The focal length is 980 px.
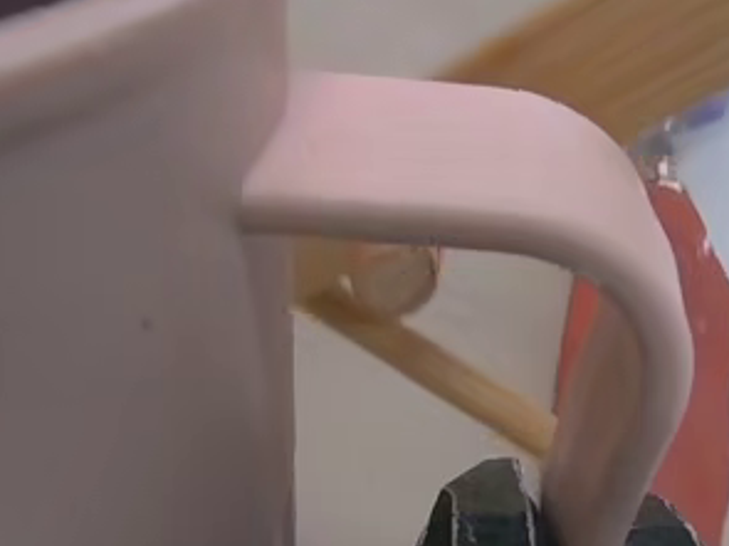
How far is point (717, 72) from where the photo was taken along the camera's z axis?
0.479ft

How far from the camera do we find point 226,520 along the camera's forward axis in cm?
7.6

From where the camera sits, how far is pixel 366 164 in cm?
6.7

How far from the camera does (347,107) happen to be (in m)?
0.07

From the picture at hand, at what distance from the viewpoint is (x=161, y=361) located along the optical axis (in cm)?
6.7

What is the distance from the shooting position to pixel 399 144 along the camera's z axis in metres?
0.07

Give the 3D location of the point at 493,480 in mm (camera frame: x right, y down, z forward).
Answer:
(11, 17, 80)

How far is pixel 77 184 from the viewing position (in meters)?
0.06

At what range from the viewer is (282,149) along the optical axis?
69 millimetres

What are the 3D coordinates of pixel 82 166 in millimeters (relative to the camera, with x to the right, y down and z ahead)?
(-16, -6, 60)

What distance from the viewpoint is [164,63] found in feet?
0.20

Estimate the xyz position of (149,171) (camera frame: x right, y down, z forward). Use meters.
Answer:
(-0.013, -0.006, 0.063)
